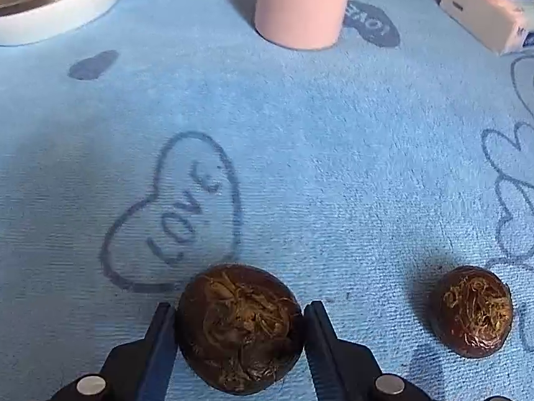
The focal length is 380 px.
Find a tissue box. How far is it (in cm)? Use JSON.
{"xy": [497, 7], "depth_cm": 25.6}
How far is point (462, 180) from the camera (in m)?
0.186
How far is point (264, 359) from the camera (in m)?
0.105
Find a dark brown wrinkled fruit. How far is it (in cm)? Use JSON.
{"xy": [238, 321], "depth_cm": 10.6}
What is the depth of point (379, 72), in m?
0.233
